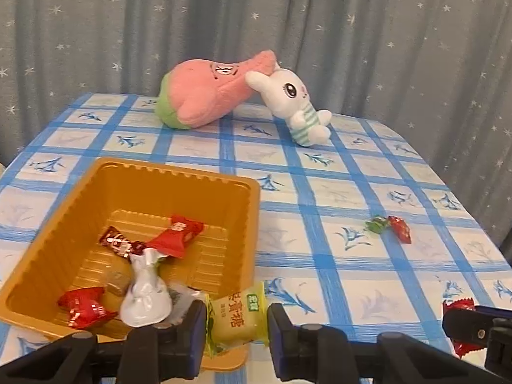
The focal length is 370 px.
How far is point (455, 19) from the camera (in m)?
0.76
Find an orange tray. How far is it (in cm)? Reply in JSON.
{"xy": [135, 197], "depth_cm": 46.6}
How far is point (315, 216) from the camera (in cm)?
52.6
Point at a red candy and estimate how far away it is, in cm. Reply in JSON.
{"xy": [86, 313], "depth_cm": 30.0}
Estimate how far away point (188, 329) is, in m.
0.11
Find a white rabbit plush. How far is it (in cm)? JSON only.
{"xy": [282, 91], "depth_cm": 63.1}
